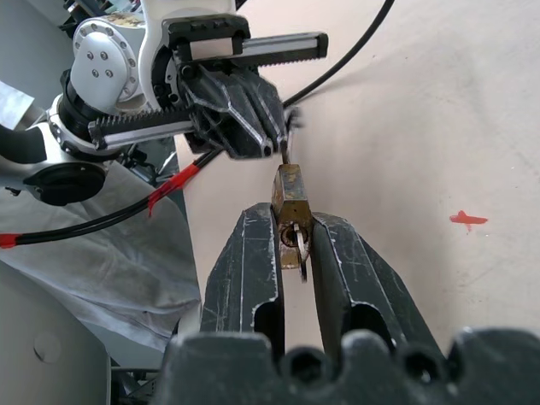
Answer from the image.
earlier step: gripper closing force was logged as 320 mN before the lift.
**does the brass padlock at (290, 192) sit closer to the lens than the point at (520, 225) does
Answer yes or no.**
Yes

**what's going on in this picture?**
a dark gripper holds a brass padlock with a key at it over a pale tabletop, while another robot arm's gripper reaches in at the far end, with a black cable and a red mark also in view.

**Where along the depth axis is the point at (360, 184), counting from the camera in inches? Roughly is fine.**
Around 9 in.

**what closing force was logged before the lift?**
the logged closing force was 320 mN.

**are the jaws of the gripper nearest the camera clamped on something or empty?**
they're clamped on a small brass-coloured object.

